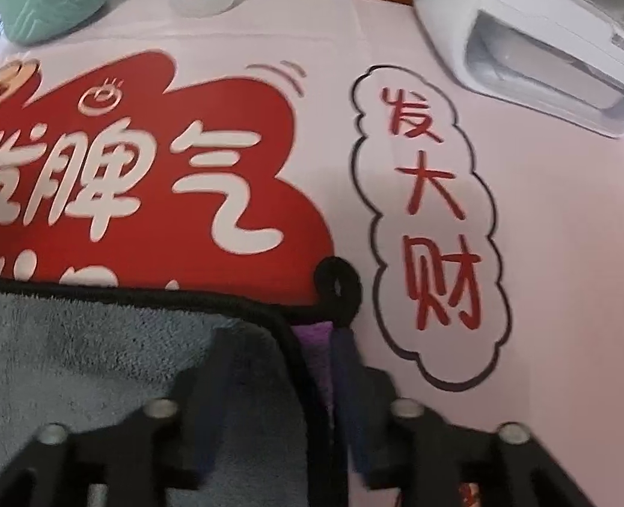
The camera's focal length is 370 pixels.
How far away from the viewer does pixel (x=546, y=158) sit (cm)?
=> 23.3 cm.
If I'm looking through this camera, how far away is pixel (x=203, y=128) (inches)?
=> 7.8 in.
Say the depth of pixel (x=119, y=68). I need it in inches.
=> 8.6 in.
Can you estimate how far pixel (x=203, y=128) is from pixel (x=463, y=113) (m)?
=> 0.181 m.
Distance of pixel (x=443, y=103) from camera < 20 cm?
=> Nope.
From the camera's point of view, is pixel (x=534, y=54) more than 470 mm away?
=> Nope.
